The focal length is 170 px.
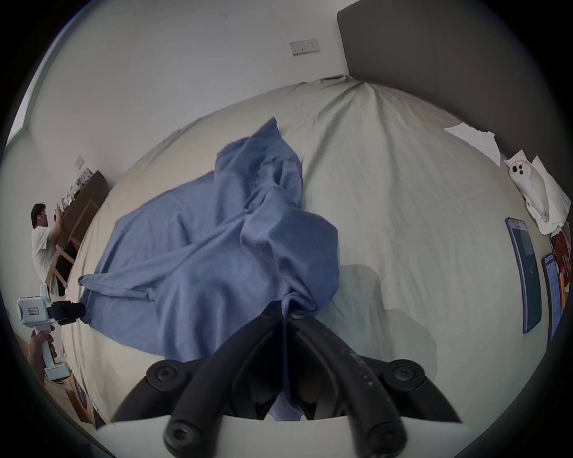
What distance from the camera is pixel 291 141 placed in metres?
0.305

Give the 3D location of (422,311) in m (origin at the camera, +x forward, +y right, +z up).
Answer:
(0.100, 0.113, -0.069)

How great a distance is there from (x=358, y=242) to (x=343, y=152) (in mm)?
162

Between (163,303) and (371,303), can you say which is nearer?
(371,303)

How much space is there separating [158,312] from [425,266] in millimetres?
297

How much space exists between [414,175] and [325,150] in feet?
0.474

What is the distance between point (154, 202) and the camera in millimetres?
324

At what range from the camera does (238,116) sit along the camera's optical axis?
571 mm

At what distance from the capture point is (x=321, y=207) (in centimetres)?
18.9

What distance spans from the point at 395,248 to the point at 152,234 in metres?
0.365

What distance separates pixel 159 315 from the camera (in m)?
0.152

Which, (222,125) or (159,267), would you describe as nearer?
(159,267)

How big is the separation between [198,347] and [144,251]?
0.685 ft

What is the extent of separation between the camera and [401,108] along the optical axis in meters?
0.322

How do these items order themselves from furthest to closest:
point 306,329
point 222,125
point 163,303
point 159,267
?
point 222,125 > point 159,267 > point 163,303 > point 306,329

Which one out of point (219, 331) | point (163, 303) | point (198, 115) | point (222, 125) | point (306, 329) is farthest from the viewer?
point (198, 115)

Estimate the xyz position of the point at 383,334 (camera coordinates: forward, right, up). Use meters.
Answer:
(0.102, 0.075, -0.083)

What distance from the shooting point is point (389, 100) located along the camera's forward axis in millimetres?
369

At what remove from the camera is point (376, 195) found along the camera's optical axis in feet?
0.583

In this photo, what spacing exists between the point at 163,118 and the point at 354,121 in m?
1.257

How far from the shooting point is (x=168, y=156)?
561 millimetres

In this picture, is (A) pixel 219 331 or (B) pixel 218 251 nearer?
(A) pixel 219 331

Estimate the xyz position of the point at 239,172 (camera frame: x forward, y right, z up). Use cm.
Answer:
(24.8, -7.3, 8.9)
